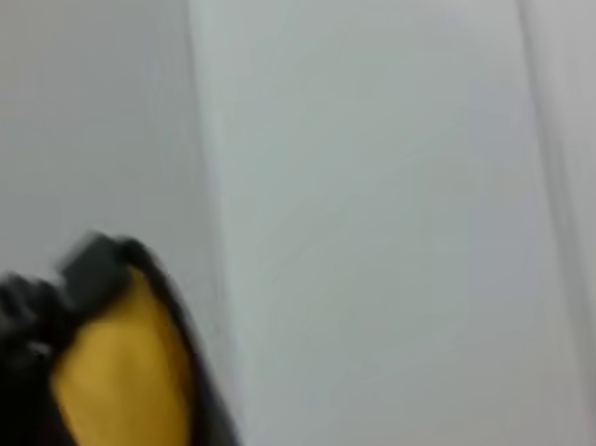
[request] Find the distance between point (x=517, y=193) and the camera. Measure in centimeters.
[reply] Approx. 68.2cm
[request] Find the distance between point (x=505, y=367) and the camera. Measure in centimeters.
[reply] Approx. 67.3cm
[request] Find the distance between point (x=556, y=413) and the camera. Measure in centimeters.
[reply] Approx. 63.9cm
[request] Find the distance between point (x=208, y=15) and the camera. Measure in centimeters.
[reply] Approx. 97.3cm
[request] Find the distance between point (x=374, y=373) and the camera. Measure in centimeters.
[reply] Approx. 76.9cm
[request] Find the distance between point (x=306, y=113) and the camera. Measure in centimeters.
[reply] Approx. 85.5cm
